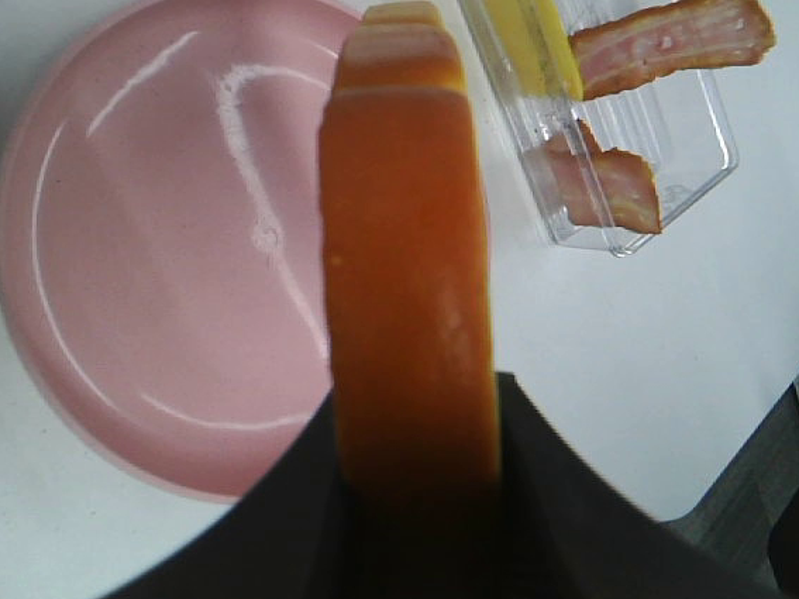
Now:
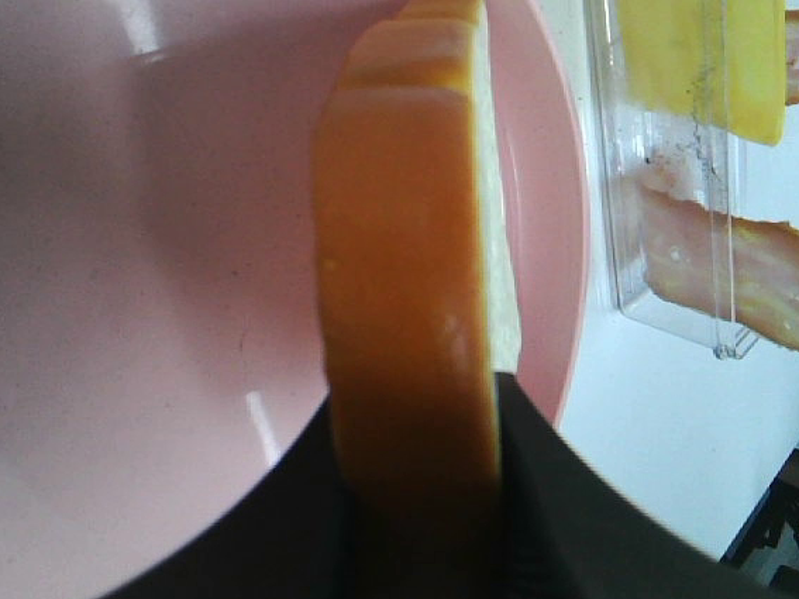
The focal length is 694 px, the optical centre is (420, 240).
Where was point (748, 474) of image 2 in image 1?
[751, 383]
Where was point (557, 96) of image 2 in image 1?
hidden
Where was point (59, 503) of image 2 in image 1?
[182, 344]
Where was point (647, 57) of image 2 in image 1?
[518, 64]
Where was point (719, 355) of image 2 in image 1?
[614, 253]
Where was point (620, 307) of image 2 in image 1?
[556, 240]
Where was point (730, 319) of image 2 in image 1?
[611, 225]
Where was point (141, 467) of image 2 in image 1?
[222, 329]
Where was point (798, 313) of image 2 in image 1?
[641, 207]
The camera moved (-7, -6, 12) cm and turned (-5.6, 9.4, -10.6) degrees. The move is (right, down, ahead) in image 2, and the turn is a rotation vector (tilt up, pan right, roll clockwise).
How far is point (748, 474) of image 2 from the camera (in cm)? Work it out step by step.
Match in image 1: (751, 383)
Lens distortion: small
Corrected for the turn = (751, 383) rotated by (5.6, -9.4, 10.6) degrees = (593, 351)
Shift in x = 593 - 748 = -155 px
Pixels from centre = 593 - 420 = 173 px
Depth = (focal length · move right - pixels from centre · move ahead) / shift = (694 · (-7) - 173 · 12) / (-155) = (-4858 - 2076) / (-155) = -6934 / (-155) = 44.7 cm
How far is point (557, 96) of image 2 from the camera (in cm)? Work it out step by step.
Match in image 1: hidden, so can't triangulate
Estimated depth ≈ 20.2 cm
